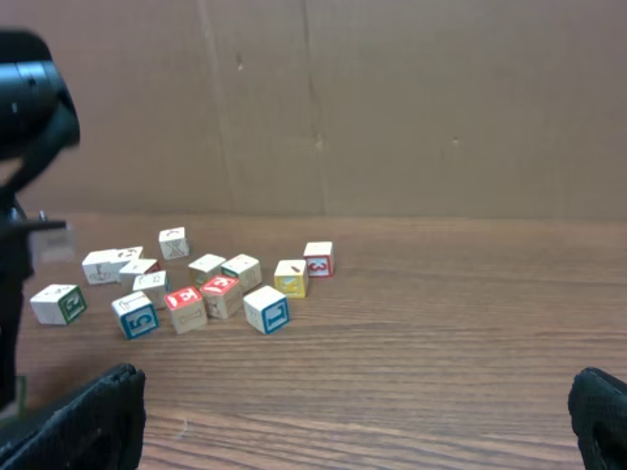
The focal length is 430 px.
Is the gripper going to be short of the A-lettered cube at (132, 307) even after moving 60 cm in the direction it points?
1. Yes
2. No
2.
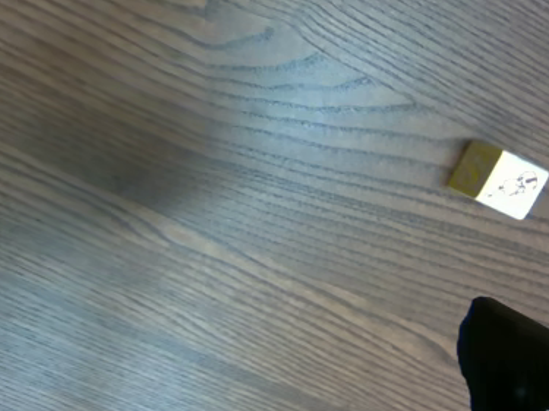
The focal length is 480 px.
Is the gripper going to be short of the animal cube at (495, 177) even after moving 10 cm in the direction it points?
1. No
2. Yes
2.
